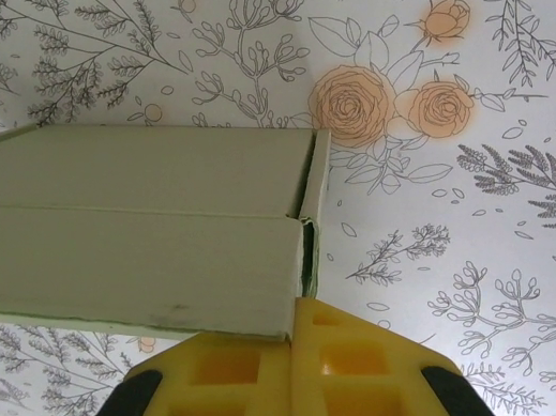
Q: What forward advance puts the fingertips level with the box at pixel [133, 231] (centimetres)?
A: About 2 cm, forward only.
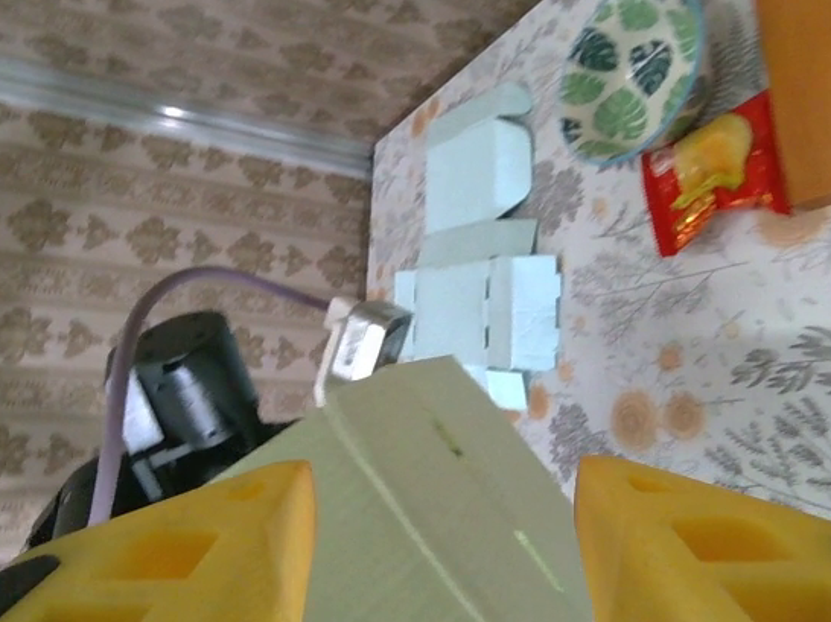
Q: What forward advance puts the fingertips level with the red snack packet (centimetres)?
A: About 26 cm, forward only.
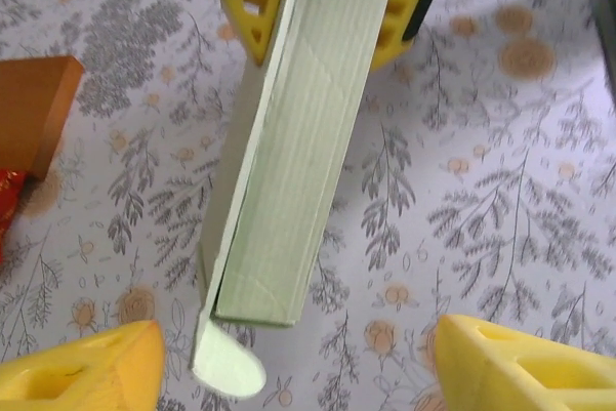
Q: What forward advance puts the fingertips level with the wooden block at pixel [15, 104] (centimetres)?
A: About 27 cm, forward only.
